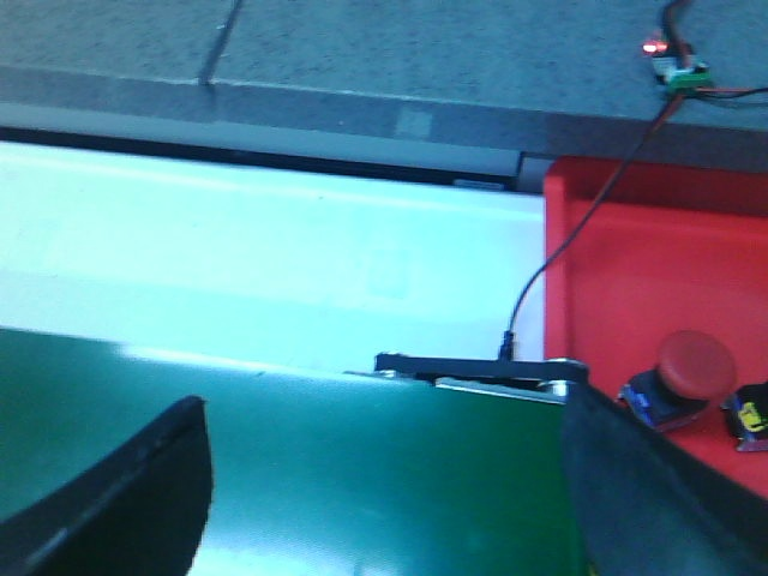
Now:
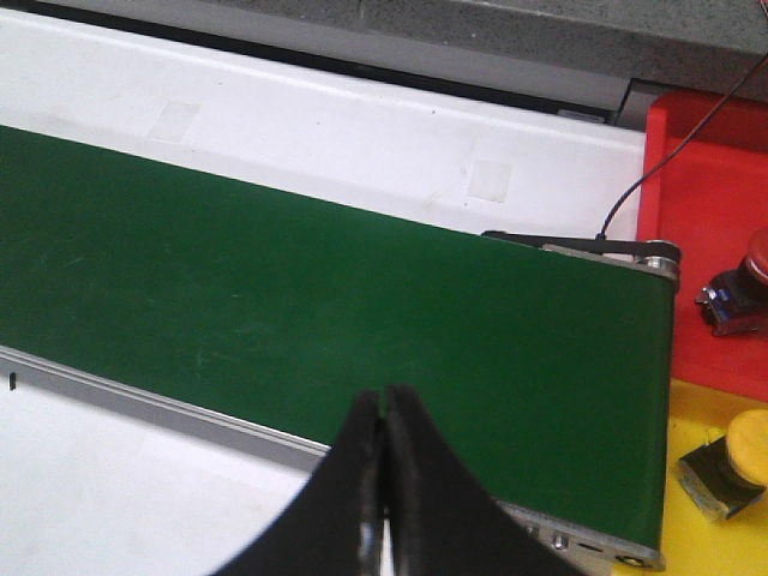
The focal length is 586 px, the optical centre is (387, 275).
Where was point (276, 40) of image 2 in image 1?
[138, 134]
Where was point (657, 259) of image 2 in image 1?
[562, 384]
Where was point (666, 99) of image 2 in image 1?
[561, 165]
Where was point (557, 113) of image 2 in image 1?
[453, 184]
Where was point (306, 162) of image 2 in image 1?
[183, 276]
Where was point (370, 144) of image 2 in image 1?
[253, 245]
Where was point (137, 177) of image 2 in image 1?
out of view
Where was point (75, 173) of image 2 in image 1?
out of view
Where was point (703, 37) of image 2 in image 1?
[587, 106]
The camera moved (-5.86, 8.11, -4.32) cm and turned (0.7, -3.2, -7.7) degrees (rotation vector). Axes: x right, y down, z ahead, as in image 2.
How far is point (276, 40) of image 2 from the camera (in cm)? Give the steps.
Same point in image 1: (138, 134)
Lens distortion: small
Without the rotation = (138, 134) rotated by (-0.7, 3.2, 7.7) degrees = (196, 115)
Shift in x = 196 - 276 = -80 px
Pixels from centre = 196 - 387 = -191 px
Depth = (focal length * move right - pixels from centre * move ahead) / shift = (586 * (-5.86) - (-191) * (-4.32)) / (-80) = (-3433.96 - 825.12) / (-80) = -4259.08 / (-80) = 53.2 cm
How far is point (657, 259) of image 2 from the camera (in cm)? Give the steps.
Same point in image 1: (562, 384)
Lens distortion: small
Without the rotation = (562, 384) rotated by (-0.7, 3.2, 7.7) degrees = (582, 419)
Shift in y = 419 - 259 = 160 px
Pixels from centre = 419 - 275 = 144 px
Depth = (focal length * move down - pixels from centre * move ahead) / shift = (586 * 8.11 - 144 * (-4.32)) / 160 = (4752.46 - (-622.08)) / 160 = 5374.54 / 160 = 33.6 cm
